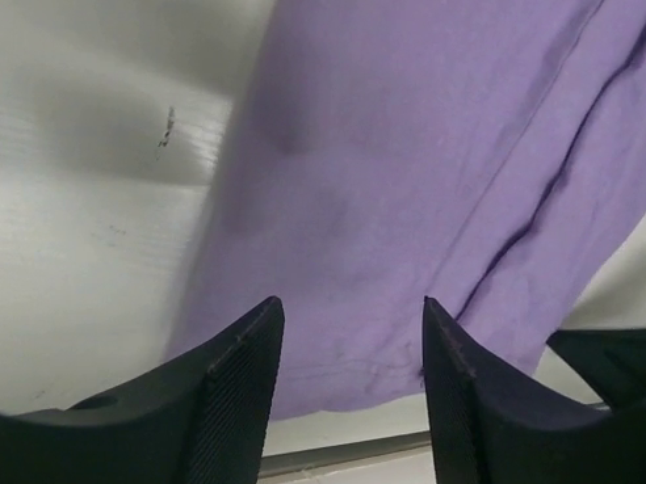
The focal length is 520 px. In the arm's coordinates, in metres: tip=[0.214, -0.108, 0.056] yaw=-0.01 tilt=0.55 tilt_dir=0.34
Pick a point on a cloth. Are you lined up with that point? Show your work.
Cloth: at (477, 102)
Going straight down, the gripper lands at: (283, 214)
Gap right in the picture ≈ 0.080 m
Gap up in the picture ≈ 0.025 m
Picture right, in the arm's axes = (cos(yaw), sin(yaw)) = (cos(-0.01), sin(-0.01)) = (1.000, -0.010)
Picture up, in the arm's axes = (-sin(yaw), cos(yaw)) = (0.010, 1.000)
Move = gap right × picture right + gap up × picture up = 0.080 × (1.000, -0.010) + 0.025 × (0.010, 1.000) = (0.080, 0.024) m
Goal = tip + move = (0.214, -0.108) + (0.080, 0.024) = (0.294, -0.084) m
Length of the move = √(0.080² + 0.024²) = 0.084 m
Lined up (within 0.02 m)? 0.084 ≥ 0.02, so no
